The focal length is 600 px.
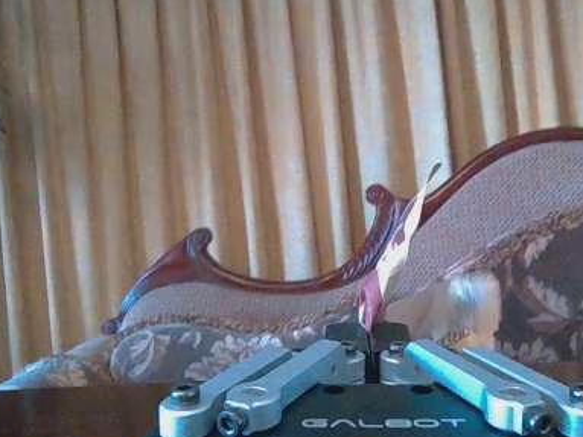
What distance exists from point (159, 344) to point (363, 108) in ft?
3.818

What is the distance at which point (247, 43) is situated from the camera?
2.323 meters

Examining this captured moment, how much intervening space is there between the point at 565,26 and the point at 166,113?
5.133ft

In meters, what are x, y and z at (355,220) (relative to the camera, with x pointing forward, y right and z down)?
(2.283, 0.248, 0.003)

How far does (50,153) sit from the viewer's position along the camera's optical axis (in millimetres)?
2524

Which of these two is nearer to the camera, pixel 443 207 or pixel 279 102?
pixel 443 207

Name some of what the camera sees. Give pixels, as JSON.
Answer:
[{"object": "small reddish wrapper", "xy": [390, 255]}]

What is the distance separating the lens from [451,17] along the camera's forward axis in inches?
85.55

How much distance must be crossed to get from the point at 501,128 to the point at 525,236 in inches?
34.03

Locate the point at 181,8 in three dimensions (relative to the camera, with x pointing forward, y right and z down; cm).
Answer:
(237.1, -43.4, -83.9)

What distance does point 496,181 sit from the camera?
163.6cm

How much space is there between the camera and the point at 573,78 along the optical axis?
211.0 centimetres

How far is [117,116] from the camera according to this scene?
96.59 inches

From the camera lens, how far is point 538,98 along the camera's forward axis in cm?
214.3

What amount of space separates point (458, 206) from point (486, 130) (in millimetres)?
637

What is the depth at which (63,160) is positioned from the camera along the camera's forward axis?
2515 millimetres
